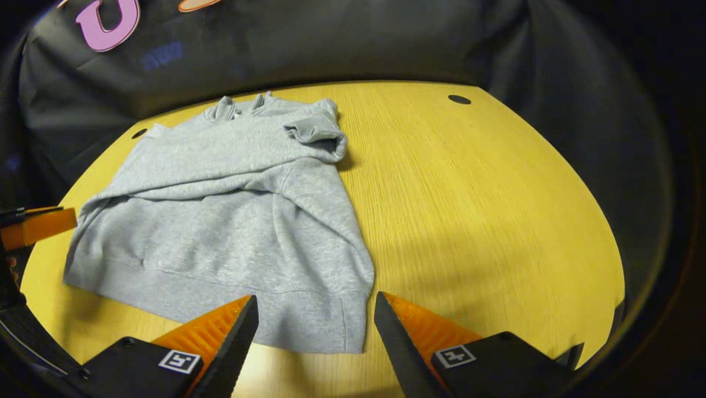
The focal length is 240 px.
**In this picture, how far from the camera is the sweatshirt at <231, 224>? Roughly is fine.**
Its depth is about 9 inches.

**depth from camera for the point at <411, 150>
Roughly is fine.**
Looks like 13 inches.

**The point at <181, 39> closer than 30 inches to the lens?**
Yep.

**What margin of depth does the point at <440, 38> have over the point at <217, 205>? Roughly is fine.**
Approximately 9 inches.

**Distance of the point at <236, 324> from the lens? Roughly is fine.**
I'd estimate 4 inches.

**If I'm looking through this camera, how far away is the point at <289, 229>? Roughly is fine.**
Somewhere near 9 inches.

